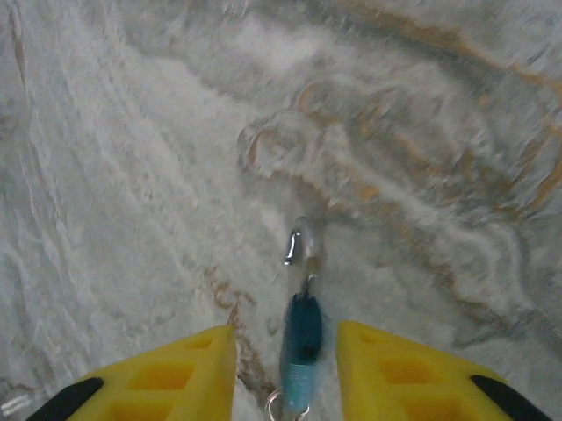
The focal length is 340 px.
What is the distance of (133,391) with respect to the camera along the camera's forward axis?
0.200ft

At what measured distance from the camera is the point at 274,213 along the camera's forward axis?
0.126m

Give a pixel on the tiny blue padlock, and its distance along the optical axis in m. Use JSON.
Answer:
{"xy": [303, 338], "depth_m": 0.105}

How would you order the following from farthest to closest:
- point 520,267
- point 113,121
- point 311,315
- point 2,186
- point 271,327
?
point 2,186 → point 113,121 → point 271,327 → point 311,315 → point 520,267

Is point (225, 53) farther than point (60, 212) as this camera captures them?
No

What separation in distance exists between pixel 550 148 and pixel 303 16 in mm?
83

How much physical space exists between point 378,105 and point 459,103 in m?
0.022

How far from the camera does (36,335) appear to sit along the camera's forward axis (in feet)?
0.736

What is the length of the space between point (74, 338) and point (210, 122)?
159 millimetres

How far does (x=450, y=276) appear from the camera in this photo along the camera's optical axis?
9.8cm

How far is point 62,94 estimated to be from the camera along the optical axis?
18.8cm

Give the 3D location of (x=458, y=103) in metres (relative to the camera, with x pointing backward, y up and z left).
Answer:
(-0.093, 0.030, -0.048)

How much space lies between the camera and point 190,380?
0.066 metres

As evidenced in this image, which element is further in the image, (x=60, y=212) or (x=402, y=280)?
(x=60, y=212)

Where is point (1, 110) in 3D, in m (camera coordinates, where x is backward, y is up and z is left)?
(-0.225, 0.067, 0.186)

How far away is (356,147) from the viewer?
109mm

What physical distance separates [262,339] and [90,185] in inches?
4.89

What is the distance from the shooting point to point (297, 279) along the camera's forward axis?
0.404ft
